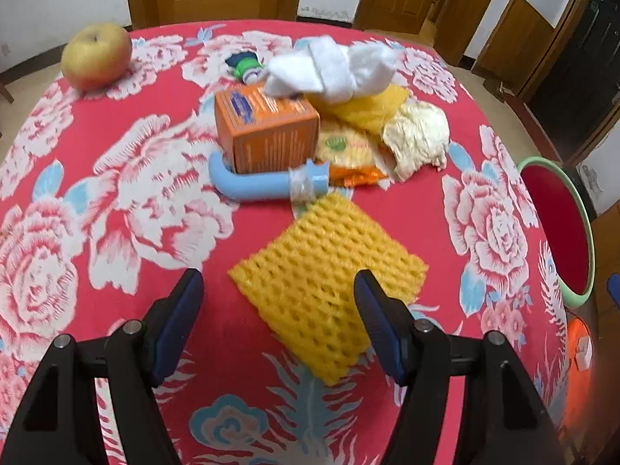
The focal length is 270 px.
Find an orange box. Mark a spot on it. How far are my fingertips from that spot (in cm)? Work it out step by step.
Where the fingertips would meet: at (281, 273), depth ≈ 13.1 cm
Orange box: at (264, 133), depth ≈ 12.8 cm
Ahead = object depth − fingertip depth = 12.8 − 13.1 = -0.3 cm
Right of the fingertips ≈ -0.8 cm
Down from the fingertips ≈ -7.0 cm
Straight-line distance = √(ahead² + right² + down²) = √((-0.3)² + (-0.8)² + (-7.0)²) = 7.1 cm
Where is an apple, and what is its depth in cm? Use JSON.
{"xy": [95, 58], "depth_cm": 16.3}
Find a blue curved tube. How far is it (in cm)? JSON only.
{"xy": [274, 184], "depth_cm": 14.2}
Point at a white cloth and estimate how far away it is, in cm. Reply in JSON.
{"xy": [336, 72], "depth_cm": 13.2}
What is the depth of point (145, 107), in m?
0.193
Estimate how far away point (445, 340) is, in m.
0.063
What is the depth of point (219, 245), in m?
0.143
